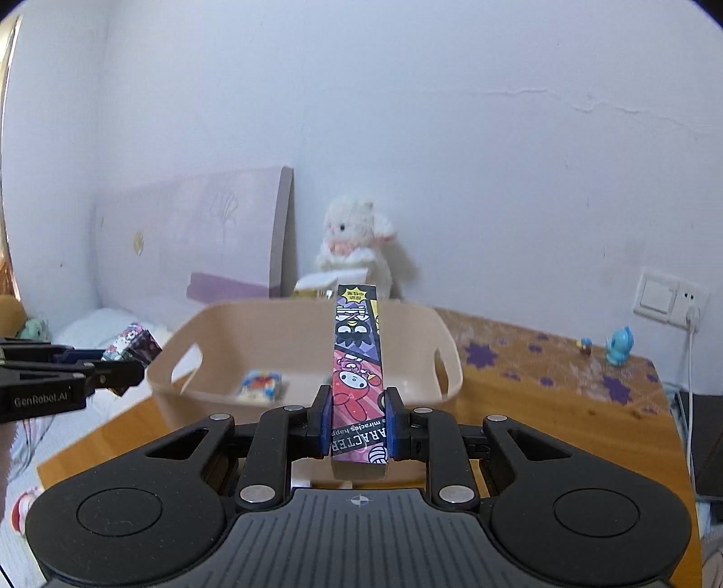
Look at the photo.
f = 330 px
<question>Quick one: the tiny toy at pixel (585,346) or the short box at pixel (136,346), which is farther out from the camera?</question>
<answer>The tiny toy.</answer>
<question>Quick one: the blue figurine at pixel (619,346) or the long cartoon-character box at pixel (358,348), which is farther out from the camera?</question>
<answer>The blue figurine.</answer>
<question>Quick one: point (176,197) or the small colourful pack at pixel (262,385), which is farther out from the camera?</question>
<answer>Point (176,197).</answer>
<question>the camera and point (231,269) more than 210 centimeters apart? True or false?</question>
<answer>False.</answer>
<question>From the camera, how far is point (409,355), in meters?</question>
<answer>0.447 meters.</answer>
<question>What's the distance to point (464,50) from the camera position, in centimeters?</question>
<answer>47.5 centimeters.</answer>
